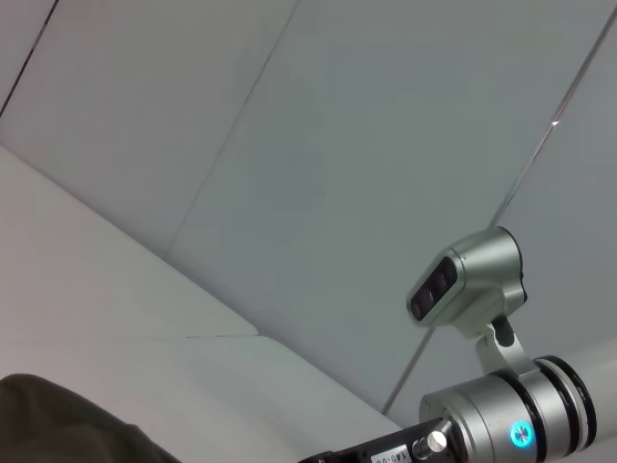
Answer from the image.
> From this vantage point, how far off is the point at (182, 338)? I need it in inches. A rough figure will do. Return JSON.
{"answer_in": 28}
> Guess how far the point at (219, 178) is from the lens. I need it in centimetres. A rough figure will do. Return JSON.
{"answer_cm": 96}
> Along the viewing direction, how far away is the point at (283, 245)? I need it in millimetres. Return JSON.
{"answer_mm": 913}
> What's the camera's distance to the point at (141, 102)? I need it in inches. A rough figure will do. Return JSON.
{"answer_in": 40}
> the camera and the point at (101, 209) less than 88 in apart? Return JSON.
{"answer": true}
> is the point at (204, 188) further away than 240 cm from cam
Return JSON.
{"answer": false}
